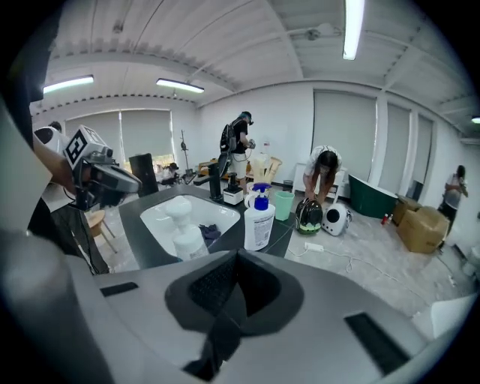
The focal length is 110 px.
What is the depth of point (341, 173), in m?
1.77
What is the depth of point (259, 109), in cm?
262.7
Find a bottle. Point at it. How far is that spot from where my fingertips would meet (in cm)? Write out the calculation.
Where the fingertips would meet: pixel (232, 246), depth ≈ 10.7 cm
Bottle: pixel (259, 221), depth ≈ 23.5 cm
Forward = object depth − fingertip depth = 23.5 − 10.7 = 12.8 cm
Right of the fingertips ≈ 4.9 cm
Down from the fingertips ≈ 0.6 cm
Straight-line distance = √(forward² + right² + down²) = √(12.8² + 4.9² + 0.6²) = 13.7 cm
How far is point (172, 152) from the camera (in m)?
3.60
